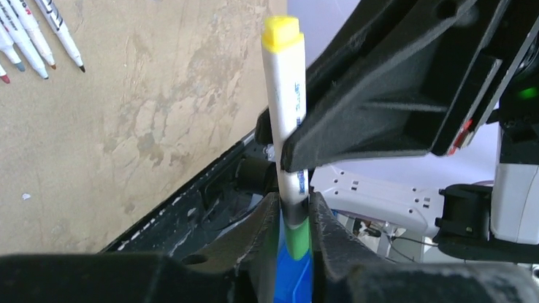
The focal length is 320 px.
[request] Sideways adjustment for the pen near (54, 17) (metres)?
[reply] 0.194 metres to the left
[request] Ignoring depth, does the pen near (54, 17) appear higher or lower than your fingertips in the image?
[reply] higher
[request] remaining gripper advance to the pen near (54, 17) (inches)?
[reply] 6.1 inches
